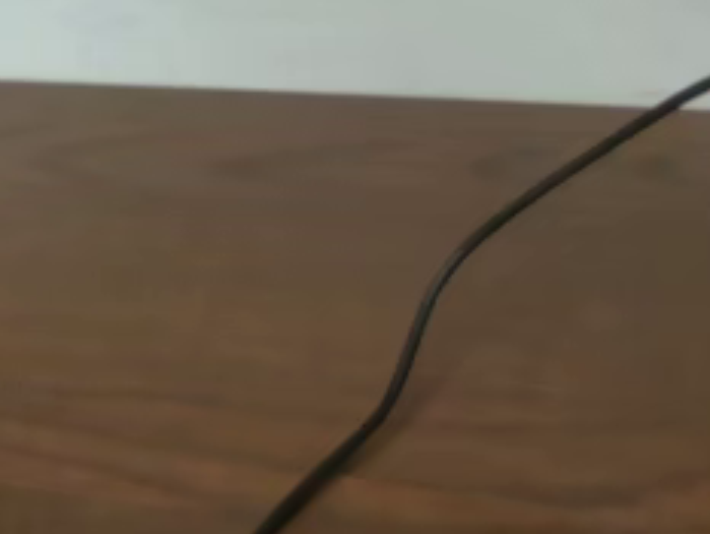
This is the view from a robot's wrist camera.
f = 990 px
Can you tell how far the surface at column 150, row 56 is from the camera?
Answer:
Around 62.3 cm.
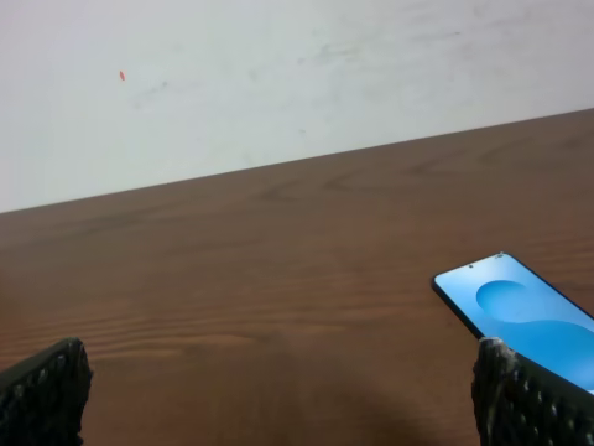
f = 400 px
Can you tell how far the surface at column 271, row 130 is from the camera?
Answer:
Around 58.9 cm.
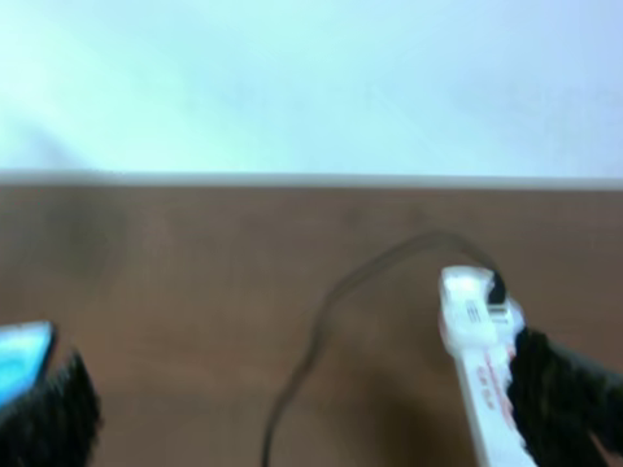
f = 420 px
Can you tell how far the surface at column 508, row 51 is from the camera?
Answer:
Around 51.9 cm.
